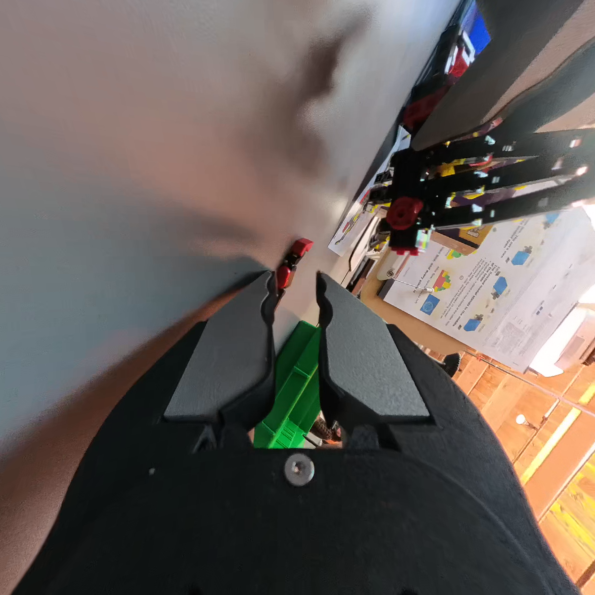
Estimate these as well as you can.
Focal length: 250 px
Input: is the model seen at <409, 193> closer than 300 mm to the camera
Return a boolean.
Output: True
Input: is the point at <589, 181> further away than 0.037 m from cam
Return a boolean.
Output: True
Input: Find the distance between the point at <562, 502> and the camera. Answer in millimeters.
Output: It's roughly 2501 mm from the lens.
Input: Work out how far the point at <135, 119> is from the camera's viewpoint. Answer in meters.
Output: Close to 0.05 m.
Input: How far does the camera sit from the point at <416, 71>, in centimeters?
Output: Roughly 20 cm.
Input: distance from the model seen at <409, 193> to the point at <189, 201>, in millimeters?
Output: 106 mm
